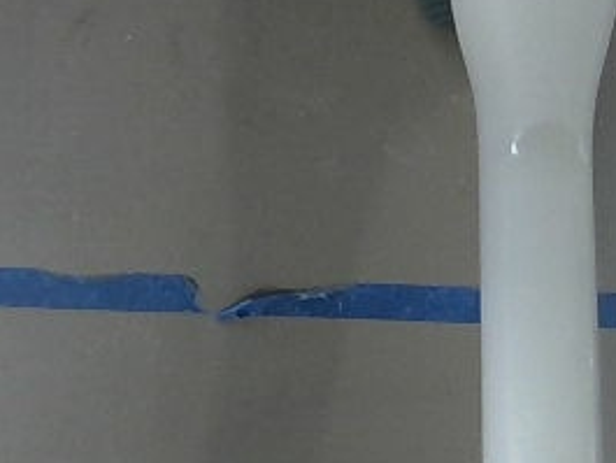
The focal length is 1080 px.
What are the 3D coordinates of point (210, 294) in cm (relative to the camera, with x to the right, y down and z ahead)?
(-2.4, 1.6, 27.5)

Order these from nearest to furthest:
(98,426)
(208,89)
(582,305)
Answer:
(582,305), (208,89), (98,426)

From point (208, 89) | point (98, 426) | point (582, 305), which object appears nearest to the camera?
point (582, 305)

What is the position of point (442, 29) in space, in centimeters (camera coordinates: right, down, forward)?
(3.3, -5.0, 26.1)

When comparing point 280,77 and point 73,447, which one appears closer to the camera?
point 280,77

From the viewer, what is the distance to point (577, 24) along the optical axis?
8.23 inches

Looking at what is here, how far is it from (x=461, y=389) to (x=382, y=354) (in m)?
0.024

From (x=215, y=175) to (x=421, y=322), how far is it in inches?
2.58

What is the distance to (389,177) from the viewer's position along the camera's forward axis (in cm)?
27.0

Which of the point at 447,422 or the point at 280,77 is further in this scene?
the point at 447,422

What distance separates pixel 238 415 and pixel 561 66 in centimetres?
12.9

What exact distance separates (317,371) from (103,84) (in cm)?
9.0

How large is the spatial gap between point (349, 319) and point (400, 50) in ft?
0.231

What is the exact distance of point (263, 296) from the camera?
0.276 m

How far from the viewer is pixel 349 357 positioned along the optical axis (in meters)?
0.282

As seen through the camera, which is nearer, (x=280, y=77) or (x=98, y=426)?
(x=280, y=77)

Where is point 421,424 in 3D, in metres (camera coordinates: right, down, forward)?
(0.030, 0.051, 0.288)

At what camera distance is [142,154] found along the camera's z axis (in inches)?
10.44

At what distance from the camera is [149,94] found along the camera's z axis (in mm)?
261

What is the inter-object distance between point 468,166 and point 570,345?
73 mm

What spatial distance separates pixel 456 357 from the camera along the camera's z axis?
0.284 m

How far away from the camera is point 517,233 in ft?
0.680

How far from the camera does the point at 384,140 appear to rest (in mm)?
268
